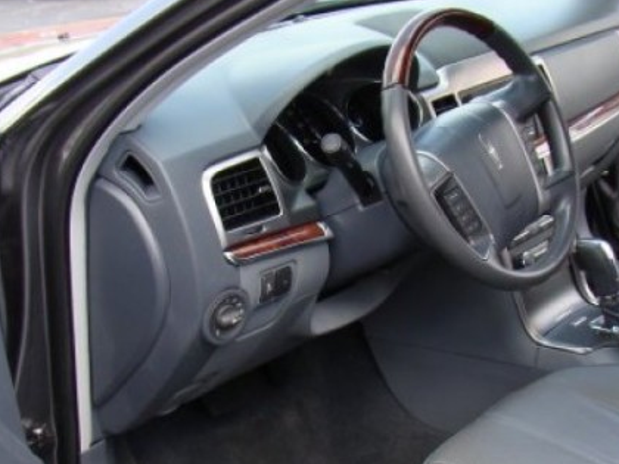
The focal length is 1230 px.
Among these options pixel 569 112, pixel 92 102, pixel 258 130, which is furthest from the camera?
pixel 569 112

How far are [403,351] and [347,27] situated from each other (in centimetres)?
81

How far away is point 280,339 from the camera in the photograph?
2.48 metres

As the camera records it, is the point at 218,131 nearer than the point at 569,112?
Yes

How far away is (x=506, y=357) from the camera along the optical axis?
287cm

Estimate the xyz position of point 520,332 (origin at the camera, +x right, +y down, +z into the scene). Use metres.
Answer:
(0.50, 0.24, 2.87)

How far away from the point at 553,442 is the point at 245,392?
0.99 meters

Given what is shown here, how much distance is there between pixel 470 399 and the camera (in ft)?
9.58

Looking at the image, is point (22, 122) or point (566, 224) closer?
point (22, 122)

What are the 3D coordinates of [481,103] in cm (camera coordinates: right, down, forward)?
(35, -26, 249)

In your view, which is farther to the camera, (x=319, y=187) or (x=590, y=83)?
(x=590, y=83)

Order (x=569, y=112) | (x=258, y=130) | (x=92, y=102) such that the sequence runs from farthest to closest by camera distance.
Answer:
(x=569, y=112), (x=258, y=130), (x=92, y=102)

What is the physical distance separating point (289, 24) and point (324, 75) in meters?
0.28

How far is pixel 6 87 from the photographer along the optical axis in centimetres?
212

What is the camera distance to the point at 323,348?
2.99 metres

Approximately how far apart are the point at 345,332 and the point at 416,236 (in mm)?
558

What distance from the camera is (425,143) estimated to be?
7.64 ft

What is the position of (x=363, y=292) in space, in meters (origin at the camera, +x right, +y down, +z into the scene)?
(0.12, 0.14, 2.75)

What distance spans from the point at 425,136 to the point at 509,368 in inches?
30.0

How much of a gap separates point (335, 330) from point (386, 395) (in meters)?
0.26

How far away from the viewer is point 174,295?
2.06 metres

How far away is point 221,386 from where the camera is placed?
274 centimetres

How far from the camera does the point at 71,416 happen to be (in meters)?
1.99
